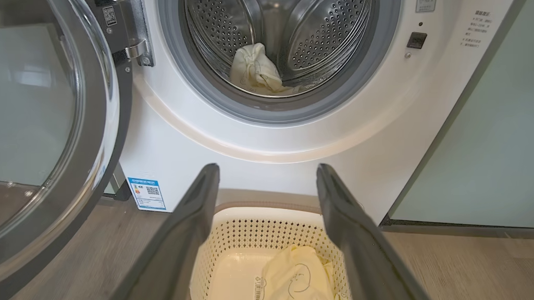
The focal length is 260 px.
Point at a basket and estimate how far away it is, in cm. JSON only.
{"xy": [253, 231], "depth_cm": 56.9}
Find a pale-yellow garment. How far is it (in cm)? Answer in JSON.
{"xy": [299, 298], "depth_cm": 45.6}
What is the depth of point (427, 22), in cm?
34.2
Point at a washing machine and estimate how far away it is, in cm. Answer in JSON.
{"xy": [373, 24], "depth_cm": 35.5}
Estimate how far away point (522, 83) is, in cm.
37.0
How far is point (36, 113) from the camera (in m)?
0.27
